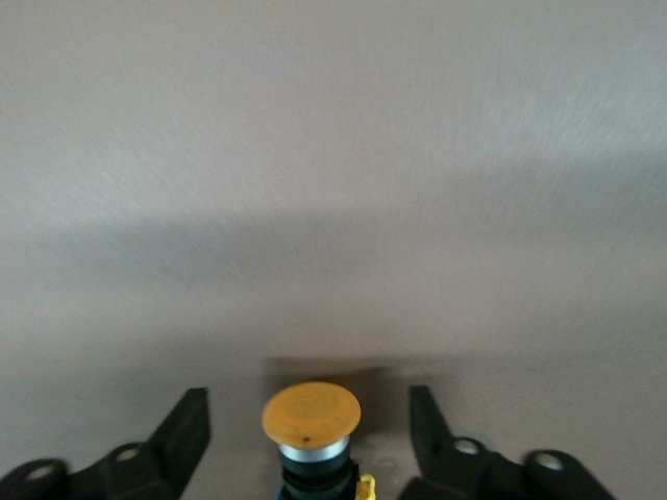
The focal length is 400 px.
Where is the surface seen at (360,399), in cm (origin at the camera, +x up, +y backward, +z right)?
(-6.5, -17.6, 1.1)

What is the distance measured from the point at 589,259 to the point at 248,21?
164mm

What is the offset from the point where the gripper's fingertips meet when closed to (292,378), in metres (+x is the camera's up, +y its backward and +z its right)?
(0.003, -0.015, -0.009)

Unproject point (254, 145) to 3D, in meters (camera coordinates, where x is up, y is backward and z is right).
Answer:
(0.044, -0.167, -0.034)

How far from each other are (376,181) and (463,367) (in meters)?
0.085

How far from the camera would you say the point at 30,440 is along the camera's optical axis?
203mm

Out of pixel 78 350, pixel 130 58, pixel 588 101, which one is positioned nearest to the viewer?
pixel 588 101

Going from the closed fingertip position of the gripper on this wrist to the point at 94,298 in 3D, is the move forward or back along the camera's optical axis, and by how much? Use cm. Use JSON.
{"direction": "forward", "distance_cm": 2.4}

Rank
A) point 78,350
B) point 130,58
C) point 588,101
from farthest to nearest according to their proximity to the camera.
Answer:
point 78,350 → point 130,58 → point 588,101

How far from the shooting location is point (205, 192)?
0.172 metres

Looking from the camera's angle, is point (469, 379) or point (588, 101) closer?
point (588, 101)

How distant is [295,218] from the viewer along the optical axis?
170 mm

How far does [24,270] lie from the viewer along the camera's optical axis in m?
0.190

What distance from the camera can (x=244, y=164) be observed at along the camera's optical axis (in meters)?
0.169

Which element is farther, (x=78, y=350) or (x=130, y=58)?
(x=78, y=350)

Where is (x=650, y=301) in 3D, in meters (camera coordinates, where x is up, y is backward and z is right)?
(-0.019, -0.155, 0.122)

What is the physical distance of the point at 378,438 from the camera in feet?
0.586

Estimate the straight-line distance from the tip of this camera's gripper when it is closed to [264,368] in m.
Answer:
0.028

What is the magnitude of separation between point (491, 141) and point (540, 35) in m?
0.041

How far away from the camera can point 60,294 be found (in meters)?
0.189

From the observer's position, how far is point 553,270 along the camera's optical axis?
6.22 inches

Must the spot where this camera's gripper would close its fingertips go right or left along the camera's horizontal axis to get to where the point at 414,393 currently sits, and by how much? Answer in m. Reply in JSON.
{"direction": "right", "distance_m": 0.039}

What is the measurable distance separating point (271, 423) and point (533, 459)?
92mm

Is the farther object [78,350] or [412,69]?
[78,350]

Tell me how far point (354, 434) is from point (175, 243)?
0.382ft

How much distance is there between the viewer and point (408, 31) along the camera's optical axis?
153mm

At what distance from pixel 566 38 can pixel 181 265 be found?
0.582ft
